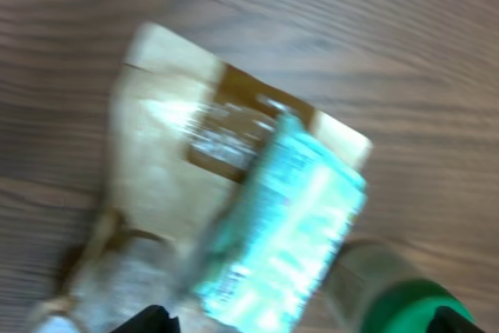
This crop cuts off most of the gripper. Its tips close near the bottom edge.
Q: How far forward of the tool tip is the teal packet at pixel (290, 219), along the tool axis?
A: 4.7 in or so.
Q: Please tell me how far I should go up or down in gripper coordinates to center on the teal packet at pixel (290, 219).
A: Move 1.5 in down.
